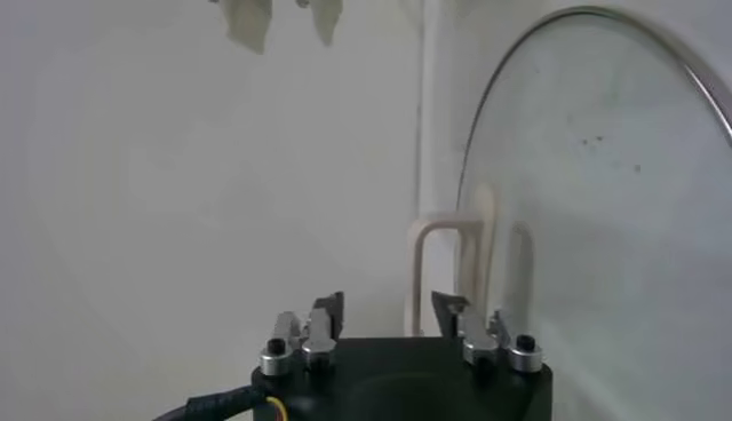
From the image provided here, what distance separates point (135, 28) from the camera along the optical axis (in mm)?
575

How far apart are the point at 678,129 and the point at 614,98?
1.33 inches

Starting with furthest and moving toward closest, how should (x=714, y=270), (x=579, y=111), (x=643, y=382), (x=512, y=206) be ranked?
(x=512, y=206)
(x=579, y=111)
(x=643, y=382)
(x=714, y=270)

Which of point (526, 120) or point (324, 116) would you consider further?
point (324, 116)

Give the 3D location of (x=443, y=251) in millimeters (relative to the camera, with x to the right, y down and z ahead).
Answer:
(85, 43, 435)

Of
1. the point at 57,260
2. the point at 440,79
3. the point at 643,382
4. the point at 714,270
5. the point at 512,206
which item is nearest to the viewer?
the point at 714,270

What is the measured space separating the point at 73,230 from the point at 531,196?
72.3 cm

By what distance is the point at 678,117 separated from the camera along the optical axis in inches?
4.71

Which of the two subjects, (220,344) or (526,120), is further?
(220,344)

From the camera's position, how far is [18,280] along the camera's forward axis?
638 millimetres

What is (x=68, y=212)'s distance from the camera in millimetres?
623

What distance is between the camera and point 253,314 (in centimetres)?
66.2

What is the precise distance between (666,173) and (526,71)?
11.9cm

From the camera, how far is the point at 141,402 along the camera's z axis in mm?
685

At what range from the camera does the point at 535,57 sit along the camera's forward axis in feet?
0.691

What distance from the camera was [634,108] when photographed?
0.453 ft

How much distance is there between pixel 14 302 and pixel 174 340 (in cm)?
27.5

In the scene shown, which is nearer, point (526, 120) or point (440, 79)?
point (526, 120)

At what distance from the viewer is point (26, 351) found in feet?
2.160

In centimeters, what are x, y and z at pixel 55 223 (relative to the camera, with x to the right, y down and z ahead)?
(-52.9, 1.6, 62.5)

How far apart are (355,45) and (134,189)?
432 mm

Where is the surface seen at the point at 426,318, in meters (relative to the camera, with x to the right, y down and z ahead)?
(0.080, 0.148, 0.532)

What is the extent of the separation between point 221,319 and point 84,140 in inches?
14.61
